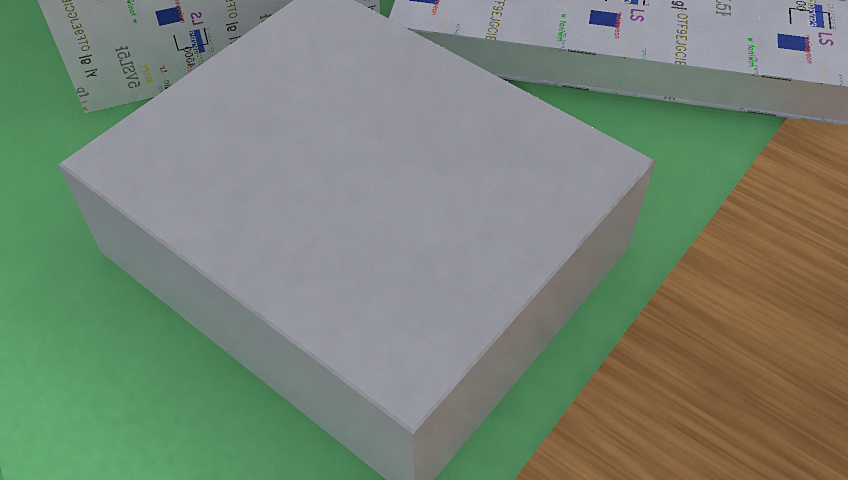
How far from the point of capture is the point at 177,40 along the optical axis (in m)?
0.36

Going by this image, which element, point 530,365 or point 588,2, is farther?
point 588,2

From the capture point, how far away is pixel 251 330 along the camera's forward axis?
0.865 ft

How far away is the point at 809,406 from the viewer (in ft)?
0.93

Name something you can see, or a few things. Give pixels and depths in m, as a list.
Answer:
- box (363,223): 0.270 m

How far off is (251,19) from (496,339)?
7.36 inches

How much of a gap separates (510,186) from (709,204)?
3.96 inches

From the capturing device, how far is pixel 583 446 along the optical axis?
0.906ft

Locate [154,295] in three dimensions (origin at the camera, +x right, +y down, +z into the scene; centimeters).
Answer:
(-9.5, 2.0, 31.3)

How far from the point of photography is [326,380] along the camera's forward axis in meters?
0.25

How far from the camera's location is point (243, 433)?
281mm

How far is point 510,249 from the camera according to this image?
0.867ft

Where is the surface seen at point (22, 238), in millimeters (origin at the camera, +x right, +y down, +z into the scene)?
(-149, -1, 329)

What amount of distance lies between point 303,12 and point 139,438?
0.16 metres

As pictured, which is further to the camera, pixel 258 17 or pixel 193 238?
pixel 258 17

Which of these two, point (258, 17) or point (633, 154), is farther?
point (258, 17)

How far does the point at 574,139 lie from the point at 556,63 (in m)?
0.09

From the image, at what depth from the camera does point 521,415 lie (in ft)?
0.93
